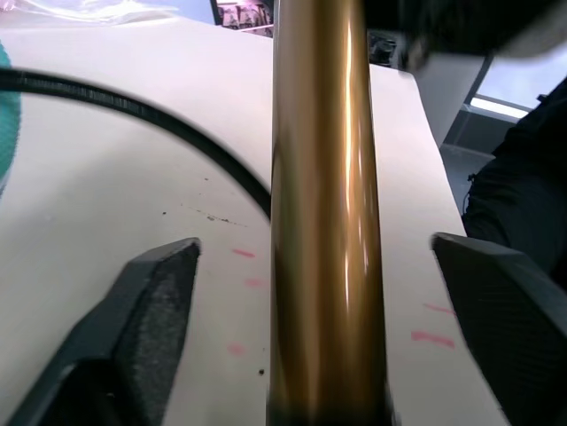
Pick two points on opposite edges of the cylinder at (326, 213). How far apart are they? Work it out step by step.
Real span ≈ 2.7 cm
Opposite edges: (272, 212), (378, 214)
Span in the image = √((378 − 272)² + (214 − 212)²) = 106 px
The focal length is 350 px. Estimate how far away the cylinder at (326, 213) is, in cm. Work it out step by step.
Distance from the camera = focal length × real span ÷ span in the image = 350 × 2.7 ÷ 106 = 8.9 cm
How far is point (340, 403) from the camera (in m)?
0.071
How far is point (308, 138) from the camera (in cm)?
8.9
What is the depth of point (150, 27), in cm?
45.1
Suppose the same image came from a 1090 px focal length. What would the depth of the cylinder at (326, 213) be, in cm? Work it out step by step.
Distance from the camera = focal length × real span ÷ span in the image = 1090 × 2.7 ÷ 106 = 27.8 cm
